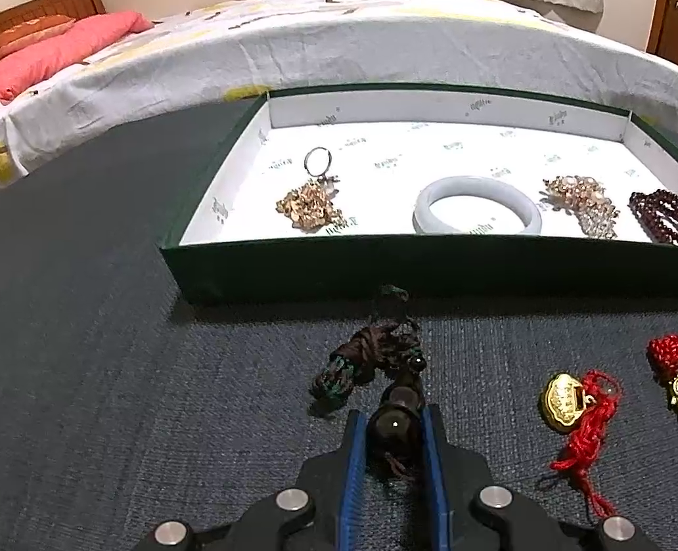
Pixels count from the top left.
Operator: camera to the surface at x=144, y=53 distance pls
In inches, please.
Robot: 20.3 inches
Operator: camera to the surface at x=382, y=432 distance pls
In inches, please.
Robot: 4.4 inches
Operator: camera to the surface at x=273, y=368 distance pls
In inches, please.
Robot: 5.9 inches
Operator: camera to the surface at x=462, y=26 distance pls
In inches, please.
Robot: 17.3 inches
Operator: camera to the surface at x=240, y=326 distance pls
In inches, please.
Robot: 6.6 inches
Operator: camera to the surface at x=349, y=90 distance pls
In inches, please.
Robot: 11.9 inches
